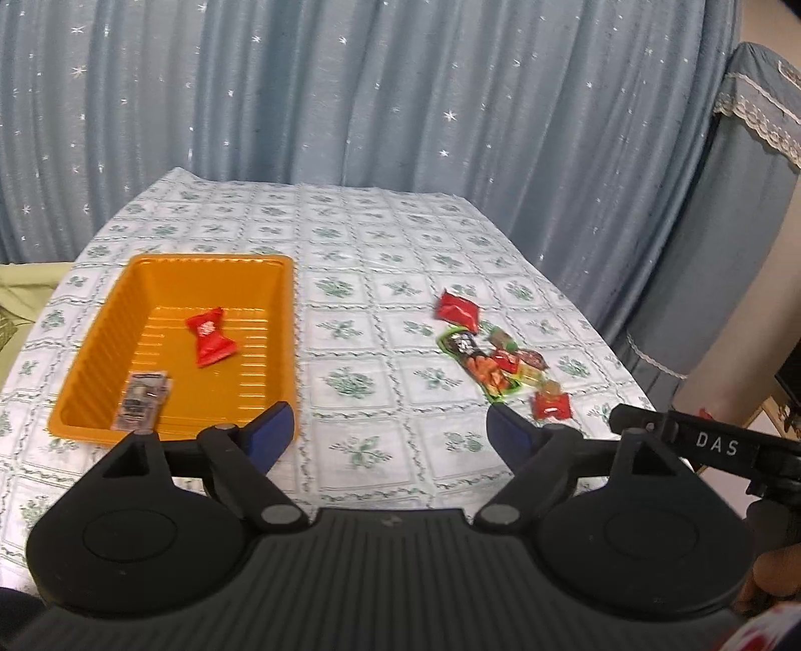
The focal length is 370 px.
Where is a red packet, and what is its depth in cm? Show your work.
Pixel: (457, 312)
Edge pixels: (437, 303), (479, 319)
Size in pixels = √((479 − 437)² + (319 − 303)²) = 45 px
Real size ≈ 6.2 cm
Depth = focal length × real size / size in pixels = 370 × 6.2 / 45 = 51.0 cm
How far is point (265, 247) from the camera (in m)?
0.576
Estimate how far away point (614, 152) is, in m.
1.055
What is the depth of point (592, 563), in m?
0.043
